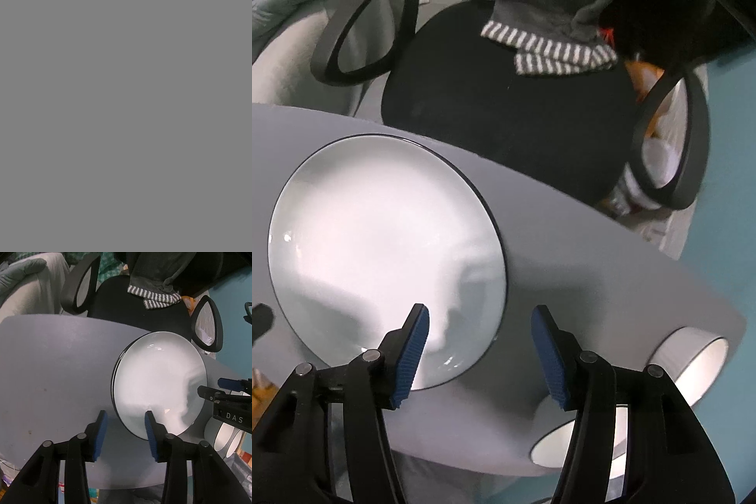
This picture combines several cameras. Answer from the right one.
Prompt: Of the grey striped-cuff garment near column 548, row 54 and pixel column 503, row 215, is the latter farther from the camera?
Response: nope

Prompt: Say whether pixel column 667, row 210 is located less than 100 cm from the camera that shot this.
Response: yep

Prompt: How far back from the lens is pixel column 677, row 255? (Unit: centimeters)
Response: ~51.2 cm

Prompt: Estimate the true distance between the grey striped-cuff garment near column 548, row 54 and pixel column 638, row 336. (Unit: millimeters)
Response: ~451 mm

